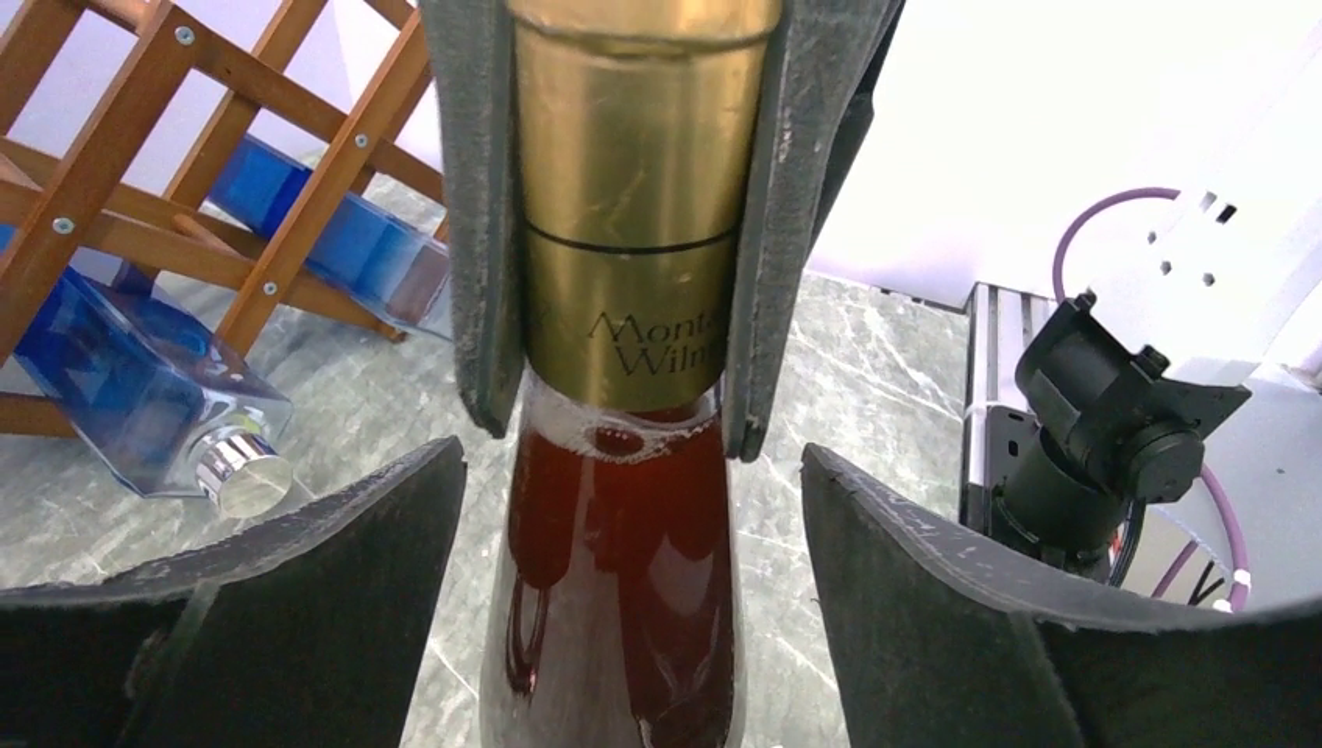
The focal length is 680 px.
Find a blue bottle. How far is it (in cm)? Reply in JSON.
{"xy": [162, 398], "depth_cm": 30.6}
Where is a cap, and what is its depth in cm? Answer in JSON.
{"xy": [245, 474], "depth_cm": 30.2}
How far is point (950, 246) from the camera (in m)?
0.628
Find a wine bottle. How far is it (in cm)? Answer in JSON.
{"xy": [613, 663], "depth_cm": 10.8}
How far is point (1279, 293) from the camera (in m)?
0.274
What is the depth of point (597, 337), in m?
0.086
